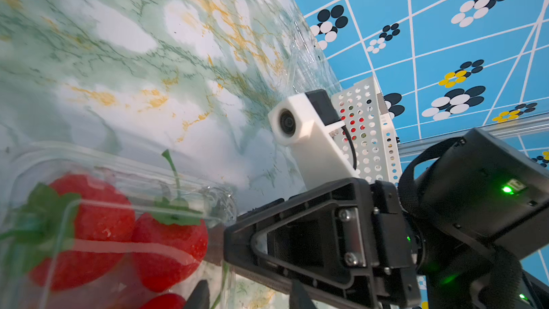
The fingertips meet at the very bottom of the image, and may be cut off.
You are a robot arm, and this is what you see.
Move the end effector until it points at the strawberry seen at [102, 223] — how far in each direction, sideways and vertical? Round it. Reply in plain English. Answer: Move 6 centimetres to the left and 2 centimetres up to align with the strawberry seen at [102, 223].
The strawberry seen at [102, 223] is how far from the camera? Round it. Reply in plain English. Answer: Around 10 centimetres.
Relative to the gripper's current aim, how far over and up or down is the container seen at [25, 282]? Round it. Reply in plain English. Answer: About 9 centimetres to the left and 1 centimetre up.
